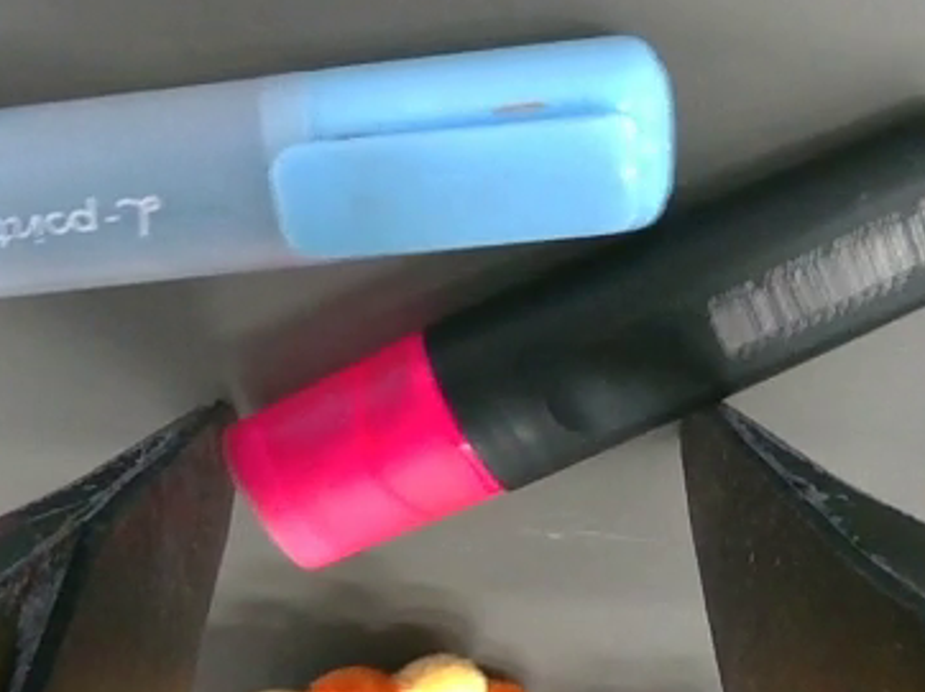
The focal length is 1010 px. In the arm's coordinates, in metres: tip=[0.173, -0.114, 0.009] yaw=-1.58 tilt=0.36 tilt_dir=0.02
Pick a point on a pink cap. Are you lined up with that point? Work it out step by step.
Pink cap: pixel (356, 460)
Where the gripper would land: (457, 420)
Gap right in the image ≈ -0.013 m
Gap up in the image ≈ 0.004 m
Image right, in the arm's axes = (cos(yaw), sin(yaw)) = (cos(-1.58), sin(-1.58)) = (-0.009, -1.000)
Image up, in the arm's axes = (-sin(yaw), cos(yaw)) = (1.000, -0.009)
Move = gap right × image right + gap up × image up = -0.013 × (-0.009, -1.000) + 0.004 × (1.000, -0.009) = (0.004, 0.013) m
Goal = tip + move = (0.173, -0.114) + (0.004, 0.013) = (0.177, -0.101) m
Distance to move = √(0.004² + 0.013²) = 0.014 m
Lined up (within 0.02 m)? 0.014 < 0.02, so yes
